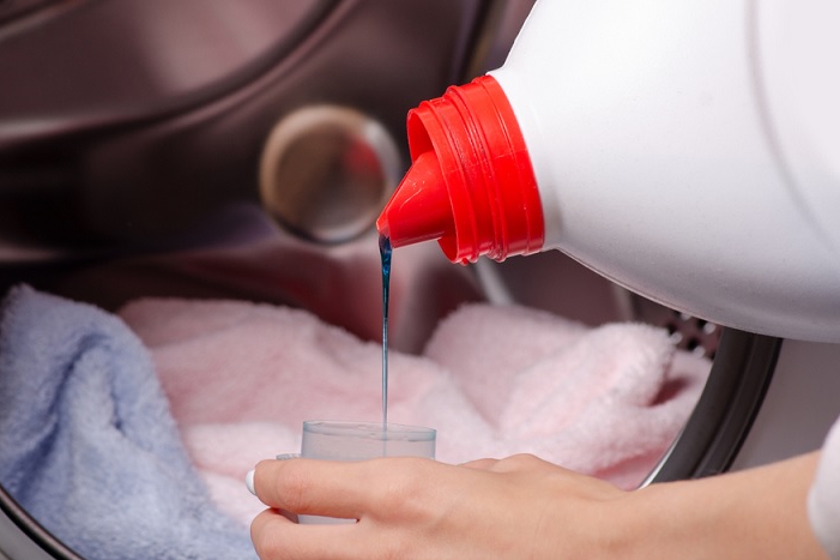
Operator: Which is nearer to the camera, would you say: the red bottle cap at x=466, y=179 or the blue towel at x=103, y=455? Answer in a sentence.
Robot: Between the red bottle cap at x=466, y=179 and the blue towel at x=103, y=455, the lens is nearest to the red bottle cap.
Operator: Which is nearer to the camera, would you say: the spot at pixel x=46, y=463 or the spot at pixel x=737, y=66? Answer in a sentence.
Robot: Between the spot at pixel x=46, y=463 and the spot at pixel x=737, y=66, the lens is nearest to the spot at pixel x=737, y=66.
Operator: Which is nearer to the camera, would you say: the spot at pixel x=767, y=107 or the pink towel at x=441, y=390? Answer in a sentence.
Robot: Between the spot at pixel x=767, y=107 and the pink towel at x=441, y=390, the lens is nearest to the spot at pixel x=767, y=107.
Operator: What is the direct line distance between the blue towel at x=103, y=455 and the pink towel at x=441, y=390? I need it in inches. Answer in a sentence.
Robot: Measured point to point, the blue towel at x=103, y=455 and the pink towel at x=441, y=390 are 6.2 inches apart.
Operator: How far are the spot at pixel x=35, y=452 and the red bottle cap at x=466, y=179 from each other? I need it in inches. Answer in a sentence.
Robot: The actual distance between the spot at pixel x=35, y=452 and the red bottle cap at x=466, y=179 is close to 8.8 inches.
